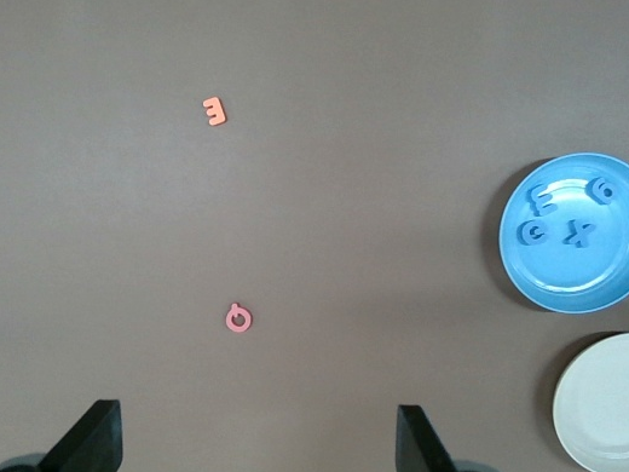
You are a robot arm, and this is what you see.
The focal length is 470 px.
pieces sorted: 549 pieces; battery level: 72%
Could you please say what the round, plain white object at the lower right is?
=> A white plate
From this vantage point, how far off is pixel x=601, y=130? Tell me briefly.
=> Depth: 60.5 cm.
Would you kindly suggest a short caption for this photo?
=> Plates and colourful characters on a grey surface
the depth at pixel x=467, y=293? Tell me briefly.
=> That's 62.0 cm.
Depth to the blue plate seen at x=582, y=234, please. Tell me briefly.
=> Looks like 60.9 cm.
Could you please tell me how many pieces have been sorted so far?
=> So far, 549 pieces have been sorted.
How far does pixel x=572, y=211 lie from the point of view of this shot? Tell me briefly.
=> Roughly 60.8 cm.
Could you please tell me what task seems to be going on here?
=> Sorting small characters onto plates
